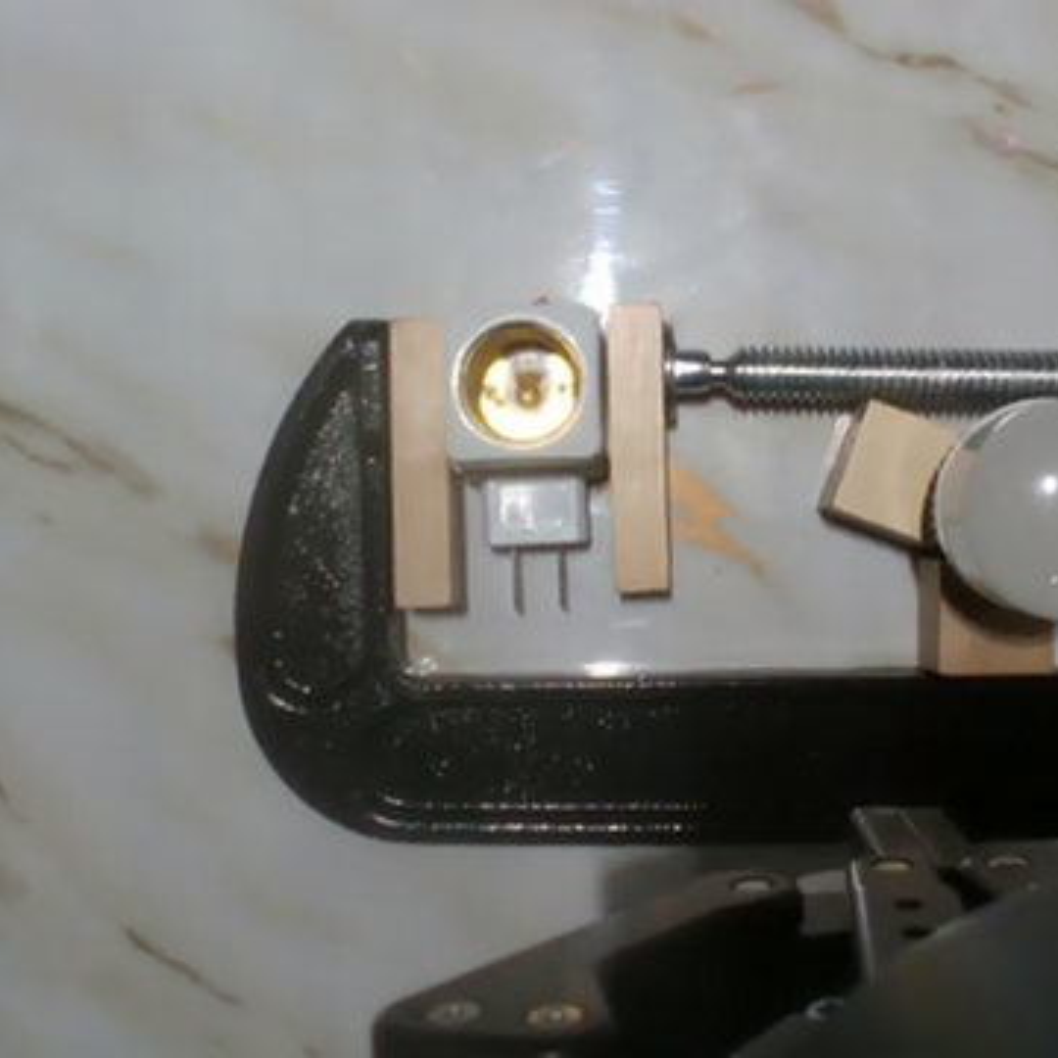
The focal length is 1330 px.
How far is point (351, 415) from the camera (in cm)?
35.0
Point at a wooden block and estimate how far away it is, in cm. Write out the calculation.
Position in the image: (633, 336)
Edge pixels: (632, 306), (642, 594)
Size in the image = sqrt((642 - 632)^2 + (594 - 306)^2) = 288 px
Actual size: about 7.5 cm
Distance = focal length * actual size / size in the image = 1330 * 7.5 / 288 = 34.6 cm
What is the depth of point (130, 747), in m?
0.366
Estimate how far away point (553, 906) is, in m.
0.369
